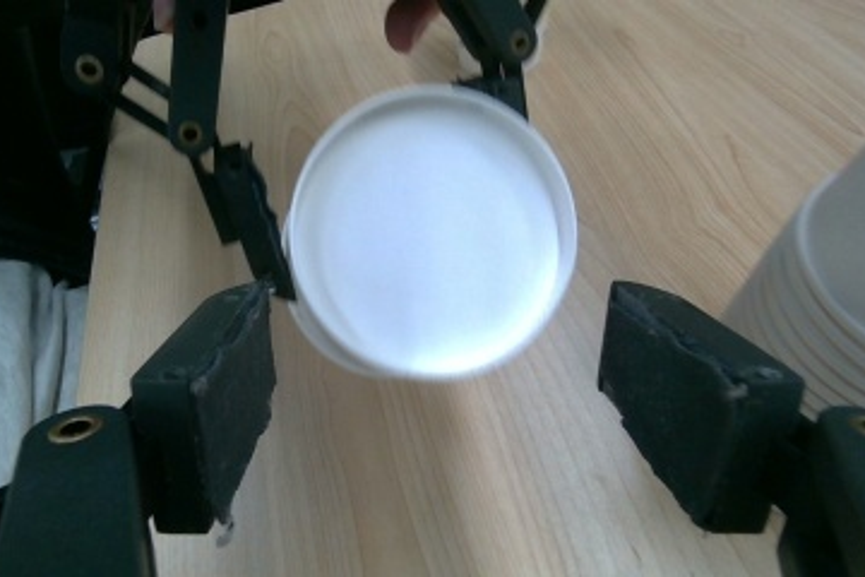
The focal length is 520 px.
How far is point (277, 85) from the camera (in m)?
0.36
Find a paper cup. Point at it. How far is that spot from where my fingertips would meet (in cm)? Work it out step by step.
Where the fingertips would meet: pixel (436, 318), depth ≈ 11.2 cm
Paper cup: pixel (472, 236), depth ≈ 13.2 cm
Ahead = object depth - fingertip depth = 13.2 - 11.2 = 2.0 cm
Right of the fingertips ≈ 1.1 cm
Down from the fingertips ≈ -1.9 cm
Total distance = sqrt(ahead^2 + right^2 + down^2) = sqrt(2.0^2 + 1.1^2 + (-1.9)^2) = 3.0 cm
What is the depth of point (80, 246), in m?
0.33
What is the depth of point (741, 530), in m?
0.07
